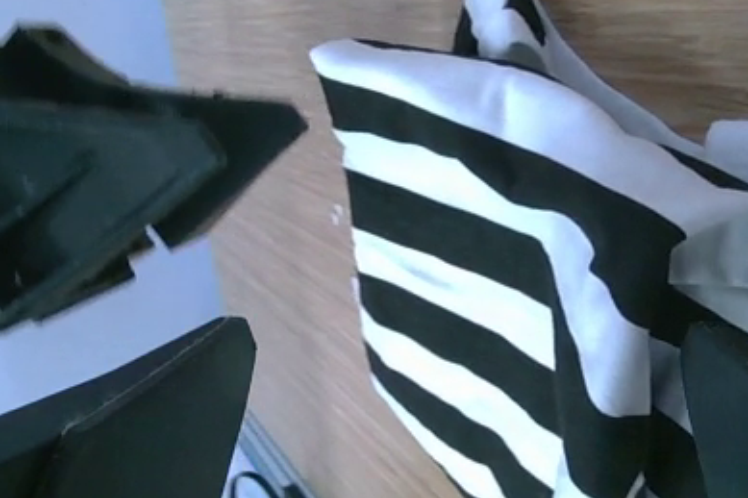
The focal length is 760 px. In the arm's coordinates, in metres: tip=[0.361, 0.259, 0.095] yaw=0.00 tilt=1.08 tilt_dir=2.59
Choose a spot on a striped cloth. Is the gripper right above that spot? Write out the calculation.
Striped cloth: at (547, 237)
Going straight down, the gripper lands at: (575, 304)
Error right in the image ≈ -0.022 m
Error up in the image ≈ 0.007 m
Image right, in the arm's axes = (cos(yaw), sin(yaw)) = (cos(0.00), sin(0.00)) = (1.000, 0.000)
Image up, in the arm's axes = (-sin(yaw), cos(yaw)) = (0.000, 1.000)
Move = error right × image right + error up × image up = -0.022 × (1.000, 0.000) + 0.007 × (0.000, 1.000) = (-0.022, 0.007) m
Target = tip + move = (0.361, 0.259) + (-0.022, 0.007) = (0.339, 0.266) m
Distance to move = √((-0.022)² + 0.007²) = 0.023 m
Lined up (within 0.02 m)? 0.023 ≥ 0.02, so no
